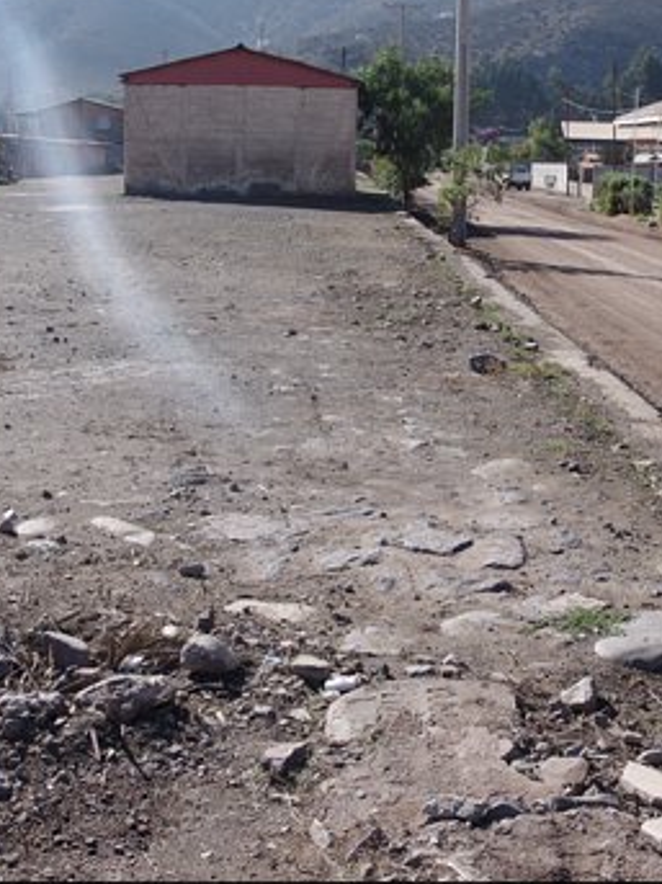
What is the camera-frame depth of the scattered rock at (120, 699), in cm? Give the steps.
Edges: (75, 697), (176, 697)
Real size across the view ~ 35.4 cm
Size in the image = 176 - 75 = 101 px
Focal length ~ 1200 px
Distance = focal length * real size / size in the image = 1200 * 35.4 / 101 = 420.6 cm
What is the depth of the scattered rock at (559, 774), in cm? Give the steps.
Edges: (536, 772), (590, 772)
Real size across the view ~ 15.4 cm
Size in the image = 590 - 536 = 54 px
Distance = focal length * real size / size in the image = 1200 * 15.4 / 54 = 342.2 cm
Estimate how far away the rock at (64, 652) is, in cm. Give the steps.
Edges: (34, 641), (94, 658)
Real size across the view ~ 21.2 cm
Size in the image = sqrt((94 - 34)**2 + (658 - 641)**2) = 62 px
Distance = focal length * real size / size in the image = 1200 * 21.2 / 62 = 410.3 cm
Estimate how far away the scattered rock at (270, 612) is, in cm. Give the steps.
Edges: (224, 607), (317, 616)
Real size across the view ~ 33.6 cm
Size in the image = sqrt((317 - 224)**2 + (616 - 607)**2) = 93 px
Distance = focal length * real size / size in the image = 1200 * 33.6 / 93 = 433.5 cm
